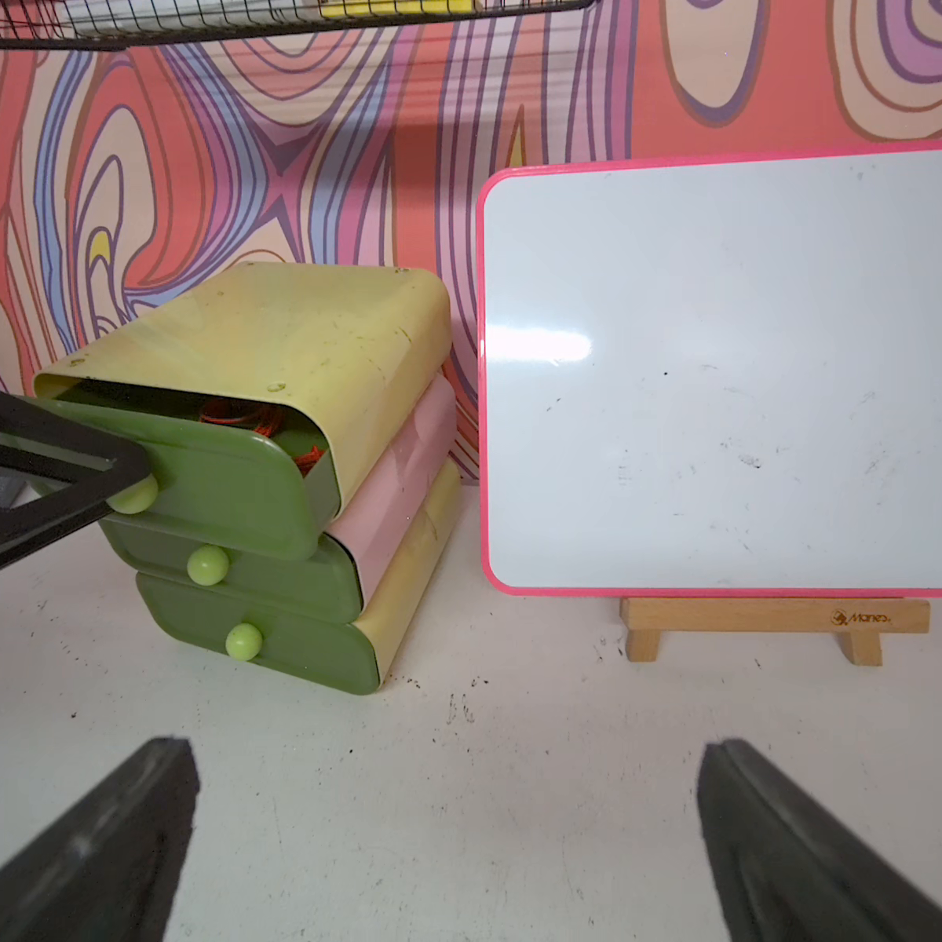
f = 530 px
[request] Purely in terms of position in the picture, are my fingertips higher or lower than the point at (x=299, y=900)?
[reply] higher
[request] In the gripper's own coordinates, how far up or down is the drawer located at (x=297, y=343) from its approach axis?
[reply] up by 0.5 in
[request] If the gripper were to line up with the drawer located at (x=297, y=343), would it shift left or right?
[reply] left
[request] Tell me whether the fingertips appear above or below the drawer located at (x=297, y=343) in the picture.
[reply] below
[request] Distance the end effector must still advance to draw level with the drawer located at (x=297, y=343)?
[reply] 9.4 in
